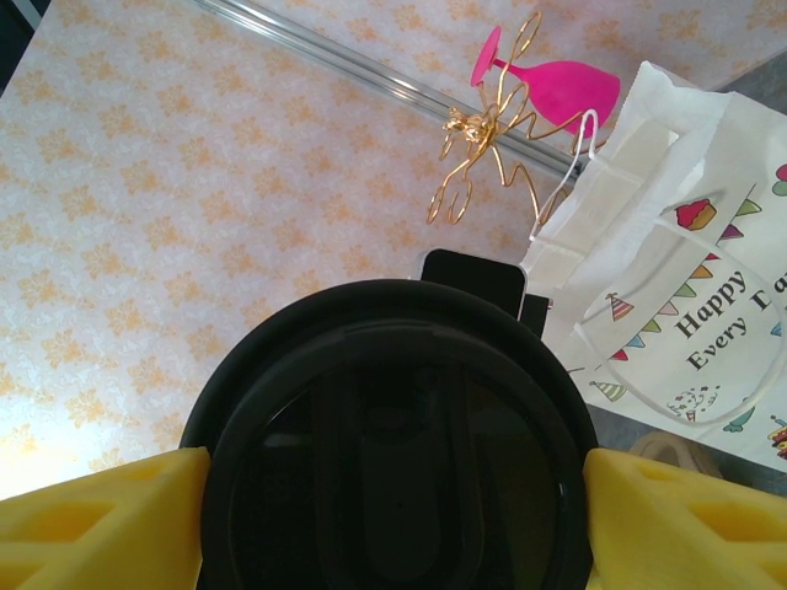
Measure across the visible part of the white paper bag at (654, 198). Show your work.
True size ~ 25.3 cm
Opposite edges: (654, 66), (654, 424)
Size in the image = 424 - 66 = 358 px
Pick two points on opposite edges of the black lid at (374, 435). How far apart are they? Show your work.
True size ~ 8.3 cm
Opposite edges: (185, 435), (593, 435)
Size in the image = 593 - 185 = 408 px
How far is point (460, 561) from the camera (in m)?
0.083
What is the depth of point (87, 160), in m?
0.738
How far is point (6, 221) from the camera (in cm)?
70.4
